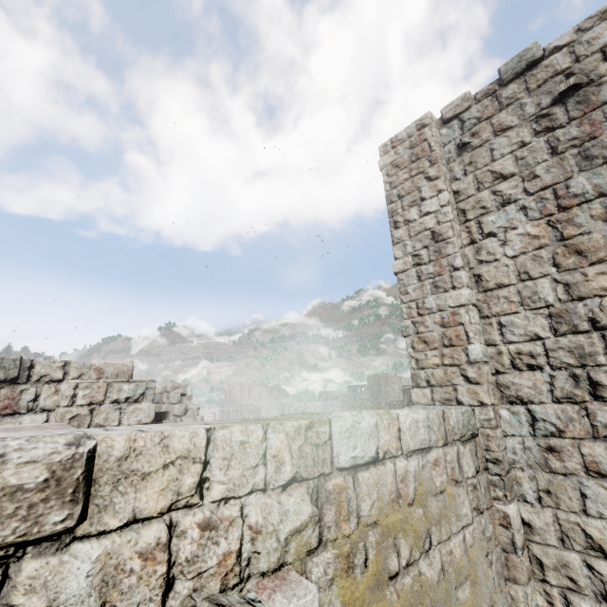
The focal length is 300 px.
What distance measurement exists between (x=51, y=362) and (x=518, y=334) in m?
7.38

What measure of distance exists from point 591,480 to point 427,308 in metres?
3.22

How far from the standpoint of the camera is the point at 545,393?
4570 mm

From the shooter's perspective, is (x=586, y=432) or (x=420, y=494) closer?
(x=420, y=494)

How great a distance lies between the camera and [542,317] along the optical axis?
4.74 metres

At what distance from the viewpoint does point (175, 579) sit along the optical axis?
5.29ft

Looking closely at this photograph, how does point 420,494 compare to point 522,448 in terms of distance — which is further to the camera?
point 522,448

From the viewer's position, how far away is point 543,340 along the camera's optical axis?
4.68 metres

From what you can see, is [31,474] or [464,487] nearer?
[31,474]

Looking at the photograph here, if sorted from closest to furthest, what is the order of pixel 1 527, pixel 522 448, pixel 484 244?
pixel 1 527 < pixel 522 448 < pixel 484 244

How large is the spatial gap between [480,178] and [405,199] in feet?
4.61

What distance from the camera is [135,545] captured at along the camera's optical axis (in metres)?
1.53

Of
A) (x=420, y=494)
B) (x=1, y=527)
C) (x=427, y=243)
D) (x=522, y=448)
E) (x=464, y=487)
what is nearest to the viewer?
(x=1, y=527)

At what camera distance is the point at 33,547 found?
4.25 ft

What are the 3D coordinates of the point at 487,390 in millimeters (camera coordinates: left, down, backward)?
(-2963, 1394, -4875)

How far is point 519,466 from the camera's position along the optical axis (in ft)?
15.3

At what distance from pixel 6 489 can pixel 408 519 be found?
3.20 m

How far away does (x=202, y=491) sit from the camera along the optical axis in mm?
1804

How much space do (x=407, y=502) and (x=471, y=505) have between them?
5.36ft

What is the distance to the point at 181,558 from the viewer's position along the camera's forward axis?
165 centimetres

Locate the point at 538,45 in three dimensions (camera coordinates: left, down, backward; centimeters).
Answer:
(-416, -456, -538)

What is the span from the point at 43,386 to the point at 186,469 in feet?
13.9

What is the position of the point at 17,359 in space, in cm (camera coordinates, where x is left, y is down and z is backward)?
(410, 81, -435)
